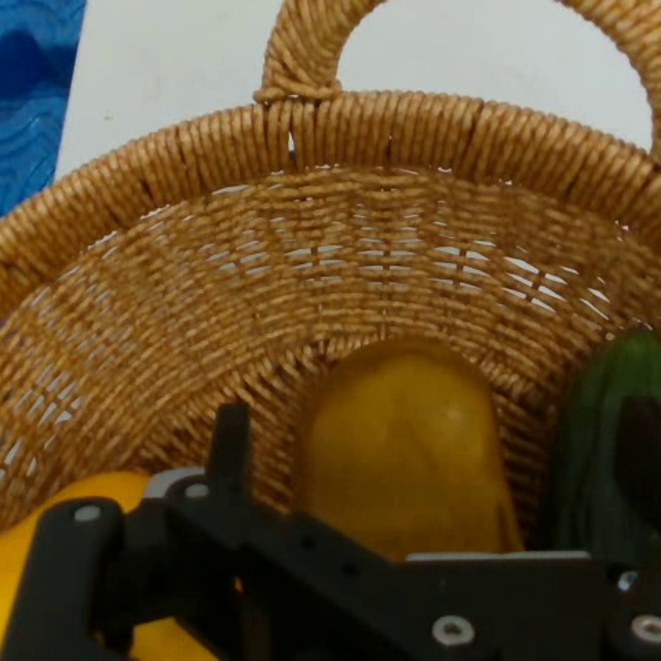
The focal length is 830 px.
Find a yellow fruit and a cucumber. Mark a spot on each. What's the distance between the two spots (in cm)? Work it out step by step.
Yellow fruit: pixel (400, 453), depth ≈ 19.2 cm
Cucumber: pixel (590, 517), depth ≈ 19.1 cm
Difference across the image ≈ 4.5 cm
Depth difference = 19.2 - 19.1 = 0.1 cm
Straight-line distance = sqrt(difference across the image^2 + depth difference^2) = sqrt(4.5^2 + 0.1^2) = 4.5 cm
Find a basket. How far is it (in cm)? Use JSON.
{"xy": [201, 269], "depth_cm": 24.6}
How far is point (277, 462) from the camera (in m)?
0.260
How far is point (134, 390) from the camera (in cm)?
25.8
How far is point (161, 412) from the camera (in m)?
0.261
